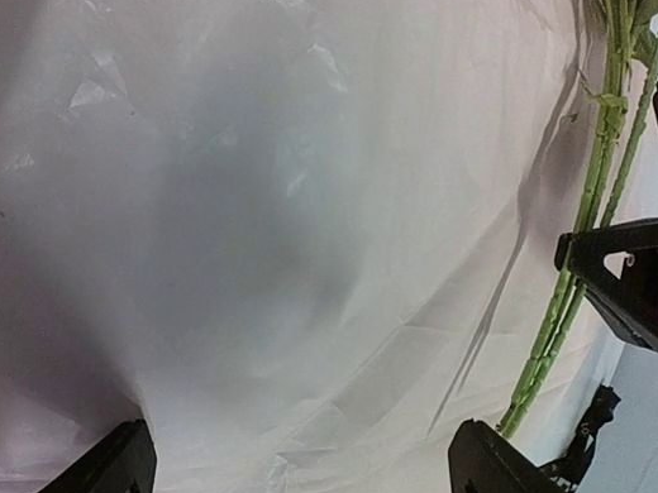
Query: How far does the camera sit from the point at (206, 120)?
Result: 8.5 centimetres, roughly.
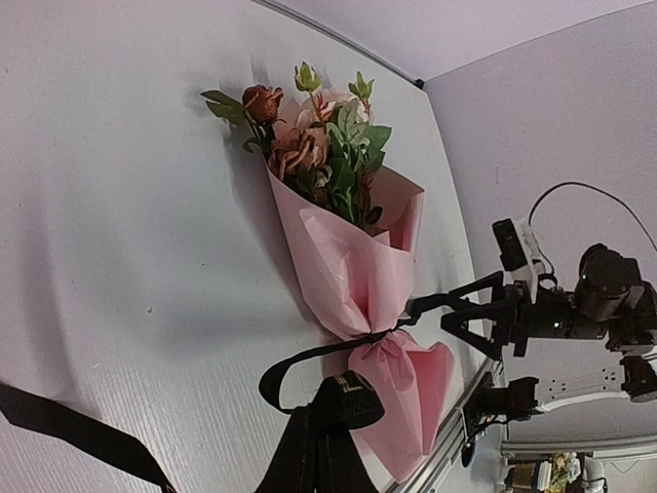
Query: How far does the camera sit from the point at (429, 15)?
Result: 55.7 centimetres, roughly.
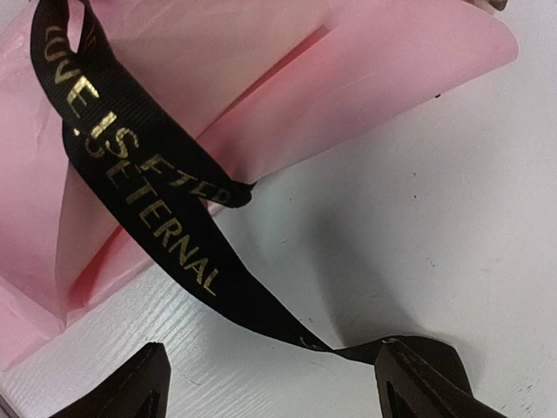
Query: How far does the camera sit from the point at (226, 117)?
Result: 15.1 centimetres, roughly.
